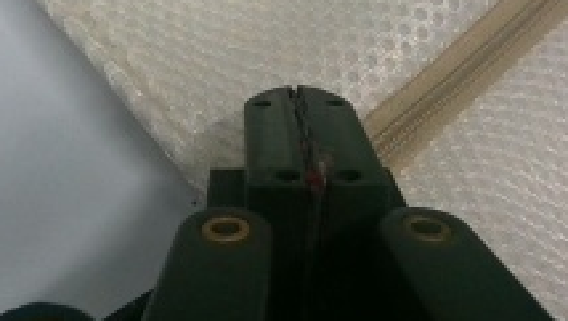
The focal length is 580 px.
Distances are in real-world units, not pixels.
**Question:** Between pixel (245, 75) and pixel (500, 64), what's the distance? No need to be exact.
**Answer:** 0.06 m.

**Question:** i need the depth for pixel (449, 96)
No need to be exact.
**Answer:** 0.11 m.

**Question:** camera to pixel (484, 131) distance pls
No need to be exact.
**Answer:** 0.11 m.

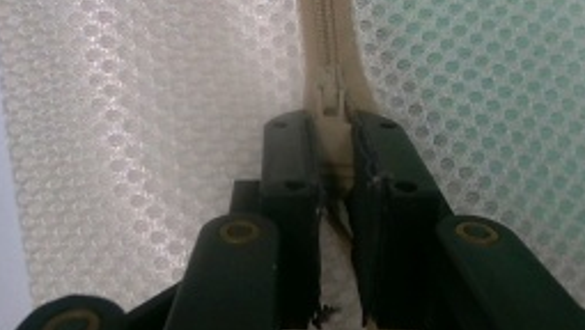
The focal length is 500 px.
**Question:** Between pixel (14, 200) and pixel (74, 44), what's the distance? No need to be exact.
**Answer:** 0.04 m.

**Question:** i need the depth for pixel (372, 232)
No need to be exact.
**Answer:** 0.08 m.

**Question:** camera to pixel (14, 200) distance pls
No need to be exact.
**Answer:** 0.12 m.

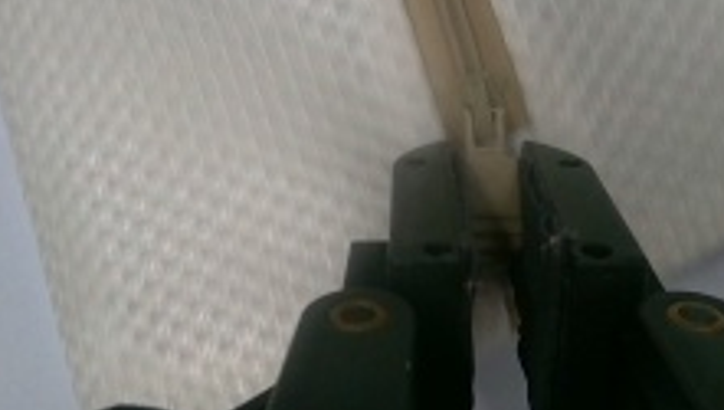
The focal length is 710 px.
**Question:** Between pixel (1, 273) and pixel (204, 116), what's the distance? No need to be exact.
**Answer:** 0.05 m.

**Question:** i need the depth for pixel (142, 185)
No need to be exact.
**Answer:** 0.13 m.

**Question:** camera to pixel (1, 273) distance pls
No need to be exact.
**Answer:** 0.14 m.

